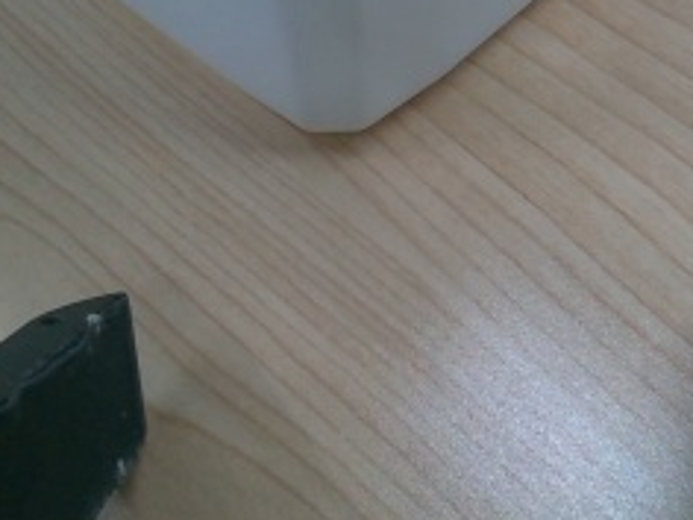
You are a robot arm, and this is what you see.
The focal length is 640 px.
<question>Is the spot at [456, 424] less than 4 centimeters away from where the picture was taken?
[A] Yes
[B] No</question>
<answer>[B] No</answer>
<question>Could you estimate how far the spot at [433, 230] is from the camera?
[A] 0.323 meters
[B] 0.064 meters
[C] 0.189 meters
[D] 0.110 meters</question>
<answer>[D] 0.110 meters</answer>
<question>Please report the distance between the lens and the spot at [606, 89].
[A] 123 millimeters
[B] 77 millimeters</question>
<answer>[A] 123 millimeters</answer>
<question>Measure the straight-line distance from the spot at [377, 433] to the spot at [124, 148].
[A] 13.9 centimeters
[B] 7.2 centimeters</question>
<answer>[B] 7.2 centimeters</answer>
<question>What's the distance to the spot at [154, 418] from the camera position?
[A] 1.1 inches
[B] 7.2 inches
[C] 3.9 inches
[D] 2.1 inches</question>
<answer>[C] 3.9 inches</answer>
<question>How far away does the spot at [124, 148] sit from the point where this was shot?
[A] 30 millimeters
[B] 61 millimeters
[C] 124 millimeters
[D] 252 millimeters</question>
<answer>[C] 124 millimeters</answer>
